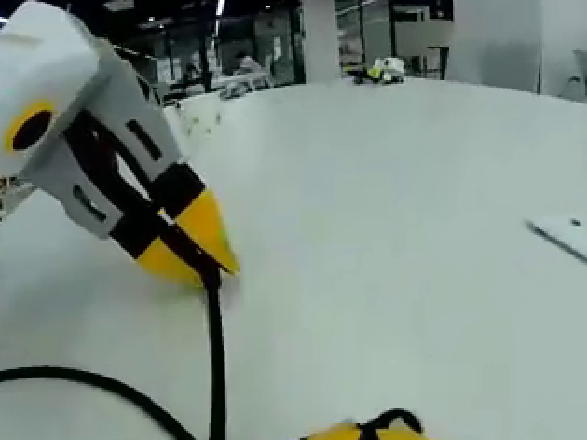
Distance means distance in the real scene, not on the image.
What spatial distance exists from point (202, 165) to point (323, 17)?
6.57m

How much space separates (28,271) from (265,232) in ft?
0.74

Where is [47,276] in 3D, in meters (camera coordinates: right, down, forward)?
(-0.208, 0.042, 0.279)

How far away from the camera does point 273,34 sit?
20.045ft

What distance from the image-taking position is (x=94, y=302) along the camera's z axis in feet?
0.75

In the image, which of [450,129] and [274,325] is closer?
[274,325]

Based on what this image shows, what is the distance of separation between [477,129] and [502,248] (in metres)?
0.35

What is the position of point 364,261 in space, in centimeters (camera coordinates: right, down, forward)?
(4.0, 2.4, 22.2)

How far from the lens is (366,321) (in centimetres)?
17.3

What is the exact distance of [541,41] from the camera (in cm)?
197.0

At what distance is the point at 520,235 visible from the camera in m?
0.22

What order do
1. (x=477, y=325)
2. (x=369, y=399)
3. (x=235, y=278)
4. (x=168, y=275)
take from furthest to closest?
(x=235, y=278), (x=168, y=275), (x=477, y=325), (x=369, y=399)

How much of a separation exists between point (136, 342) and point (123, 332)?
0.01 meters

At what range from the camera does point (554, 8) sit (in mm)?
1881

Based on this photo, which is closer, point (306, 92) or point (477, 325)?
point (477, 325)

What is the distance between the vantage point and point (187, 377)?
15.7 centimetres

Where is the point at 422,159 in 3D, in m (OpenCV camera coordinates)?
(0.132, -0.064, 0.389)

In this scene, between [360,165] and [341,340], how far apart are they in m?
0.27

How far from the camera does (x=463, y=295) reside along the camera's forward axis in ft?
0.58

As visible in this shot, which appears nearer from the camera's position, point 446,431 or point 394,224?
point 446,431

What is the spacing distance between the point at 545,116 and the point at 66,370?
0.72 meters

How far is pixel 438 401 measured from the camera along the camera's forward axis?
122 millimetres

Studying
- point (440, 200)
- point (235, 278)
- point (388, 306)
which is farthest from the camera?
point (440, 200)
